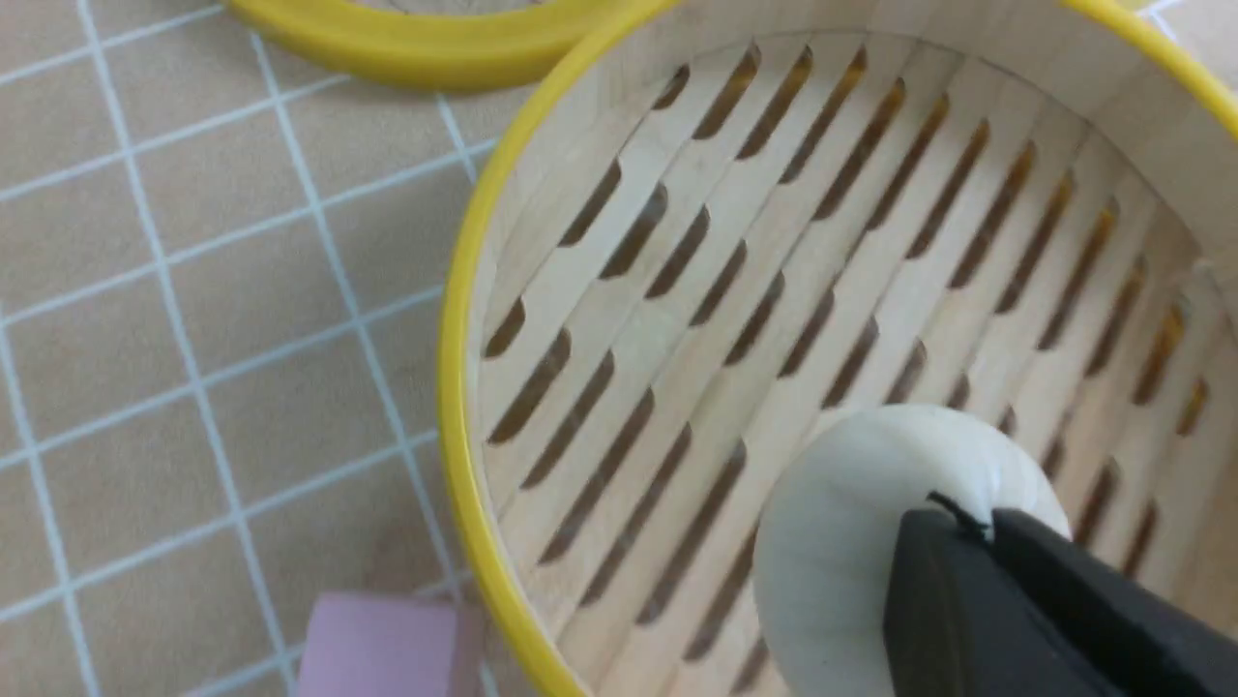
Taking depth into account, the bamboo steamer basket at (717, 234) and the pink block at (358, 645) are 14.3cm apart.
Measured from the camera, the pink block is 20.7cm away.
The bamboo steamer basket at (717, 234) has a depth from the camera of 25.1cm.
